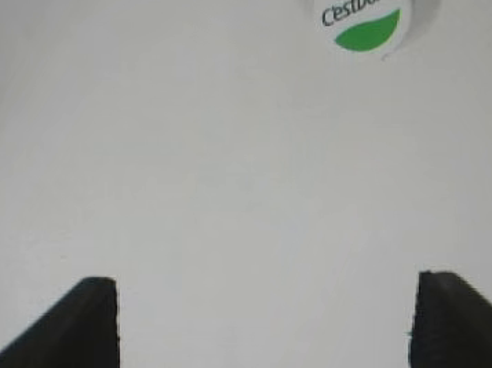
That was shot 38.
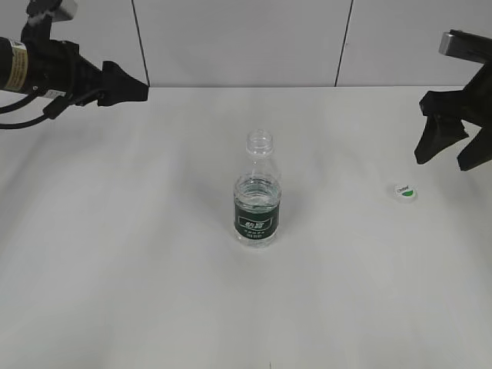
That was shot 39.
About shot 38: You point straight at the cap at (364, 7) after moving 3.2cm to the right and 3.6cm up.
